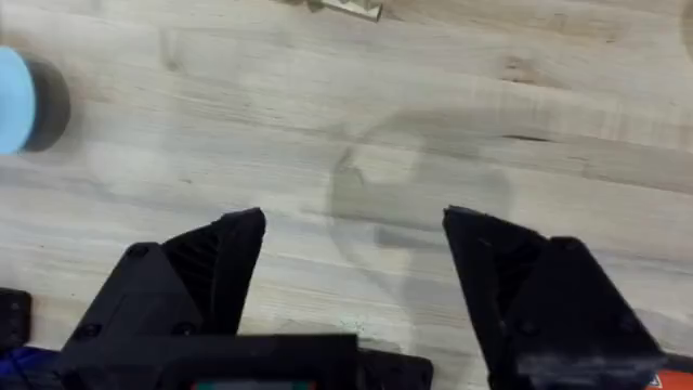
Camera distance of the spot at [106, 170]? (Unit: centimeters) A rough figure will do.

46

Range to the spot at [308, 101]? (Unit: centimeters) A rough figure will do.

44

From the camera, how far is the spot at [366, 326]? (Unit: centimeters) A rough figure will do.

47

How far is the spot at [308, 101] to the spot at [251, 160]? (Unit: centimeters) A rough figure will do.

9

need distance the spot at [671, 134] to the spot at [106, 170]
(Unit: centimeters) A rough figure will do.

64

